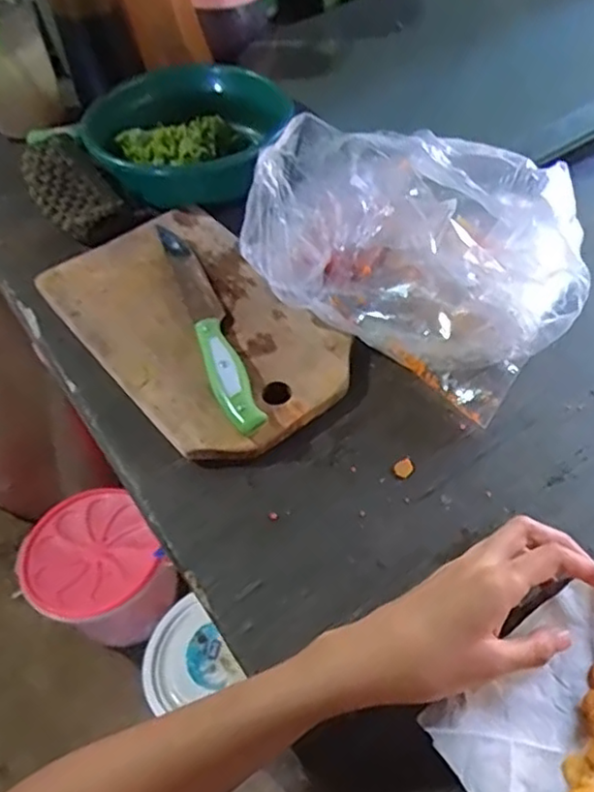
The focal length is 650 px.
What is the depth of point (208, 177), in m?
0.61
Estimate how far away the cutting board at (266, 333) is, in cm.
52.1
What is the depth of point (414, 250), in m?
0.45
